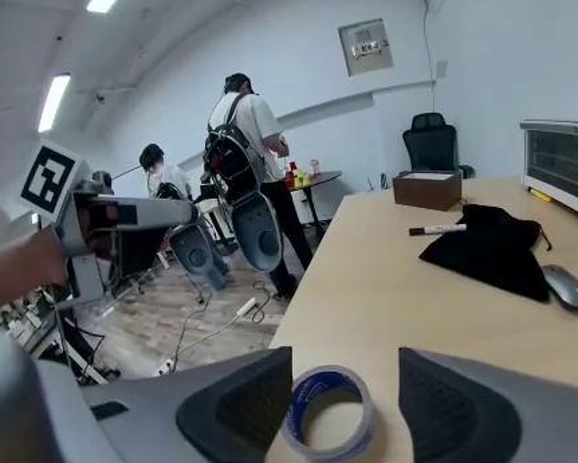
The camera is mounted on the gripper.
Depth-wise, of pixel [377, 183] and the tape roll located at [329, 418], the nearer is the tape roll located at [329, 418].
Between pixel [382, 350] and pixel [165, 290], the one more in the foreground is pixel [382, 350].
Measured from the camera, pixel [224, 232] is 3.258 metres away.
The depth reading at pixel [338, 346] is 0.248 metres.
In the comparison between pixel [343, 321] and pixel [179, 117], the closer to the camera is pixel [343, 321].
